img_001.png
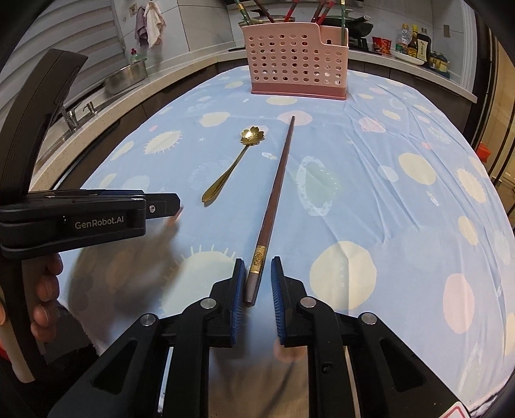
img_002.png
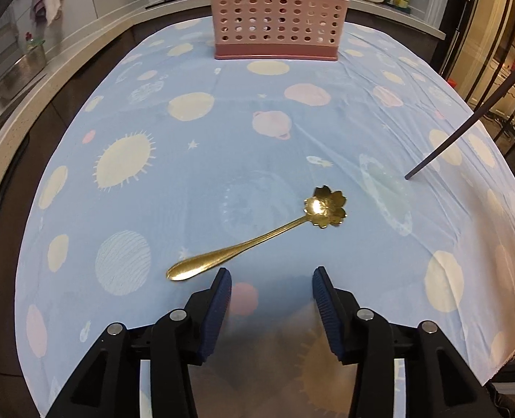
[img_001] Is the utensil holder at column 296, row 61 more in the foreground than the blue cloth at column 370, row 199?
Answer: No
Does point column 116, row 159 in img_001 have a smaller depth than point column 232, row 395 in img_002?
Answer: No
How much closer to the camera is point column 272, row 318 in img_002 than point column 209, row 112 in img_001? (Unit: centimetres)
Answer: 18.6 centimetres
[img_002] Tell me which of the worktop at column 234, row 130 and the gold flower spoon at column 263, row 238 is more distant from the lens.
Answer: The worktop
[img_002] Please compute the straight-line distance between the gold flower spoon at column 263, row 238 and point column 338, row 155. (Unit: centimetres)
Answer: 9.3 centimetres
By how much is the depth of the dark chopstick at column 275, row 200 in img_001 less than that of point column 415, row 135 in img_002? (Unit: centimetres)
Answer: 2.8 centimetres
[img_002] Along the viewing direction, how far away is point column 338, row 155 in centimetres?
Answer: 17.0 centimetres
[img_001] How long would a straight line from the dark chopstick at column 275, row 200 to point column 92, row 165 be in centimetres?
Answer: 48.4 centimetres
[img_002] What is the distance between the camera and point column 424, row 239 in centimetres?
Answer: 13.2 centimetres
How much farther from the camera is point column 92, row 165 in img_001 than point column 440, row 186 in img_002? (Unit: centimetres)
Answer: 20.0 centimetres
